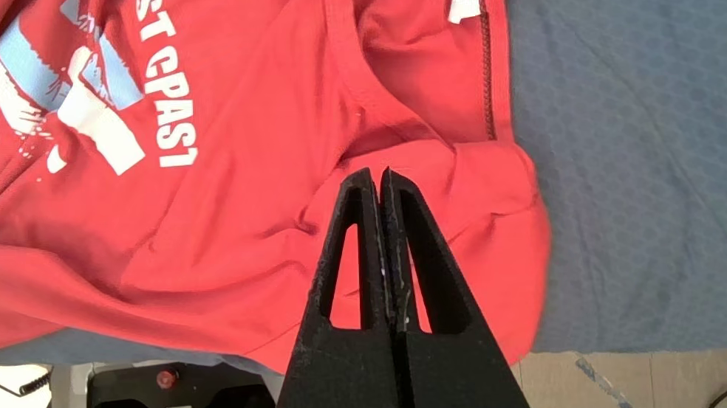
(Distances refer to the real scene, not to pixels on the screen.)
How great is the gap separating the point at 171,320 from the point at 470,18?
23.1 centimetres

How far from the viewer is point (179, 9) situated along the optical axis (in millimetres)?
249

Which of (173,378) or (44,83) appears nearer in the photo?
(44,83)

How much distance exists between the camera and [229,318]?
0.270 metres

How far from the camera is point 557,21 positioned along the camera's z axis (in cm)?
24.2

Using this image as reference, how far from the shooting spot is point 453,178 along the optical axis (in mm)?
242

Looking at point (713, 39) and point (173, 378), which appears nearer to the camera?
point (713, 39)

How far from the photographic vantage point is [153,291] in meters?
0.277

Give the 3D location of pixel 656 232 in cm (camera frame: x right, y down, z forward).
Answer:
(15.0, 1.4, 25.7)

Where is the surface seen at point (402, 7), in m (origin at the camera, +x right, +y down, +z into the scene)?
(0.018, -0.098, 0.240)

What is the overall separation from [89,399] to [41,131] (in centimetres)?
56.2

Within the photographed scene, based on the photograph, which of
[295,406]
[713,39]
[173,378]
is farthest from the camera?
[173,378]

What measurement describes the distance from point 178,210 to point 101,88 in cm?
8.4

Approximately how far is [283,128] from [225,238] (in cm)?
7.1

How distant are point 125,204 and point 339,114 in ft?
0.463

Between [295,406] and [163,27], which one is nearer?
[295,406]

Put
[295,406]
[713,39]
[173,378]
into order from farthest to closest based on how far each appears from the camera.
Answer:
[173,378] → [713,39] → [295,406]

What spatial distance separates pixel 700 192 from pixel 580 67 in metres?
0.086

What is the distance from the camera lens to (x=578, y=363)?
757mm

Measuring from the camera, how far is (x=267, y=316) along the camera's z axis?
0.880 ft

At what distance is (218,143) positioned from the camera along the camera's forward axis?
254 millimetres

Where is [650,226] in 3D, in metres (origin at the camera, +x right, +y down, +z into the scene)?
(0.147, 0.012, 0.256)

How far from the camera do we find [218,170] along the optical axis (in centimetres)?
25.5
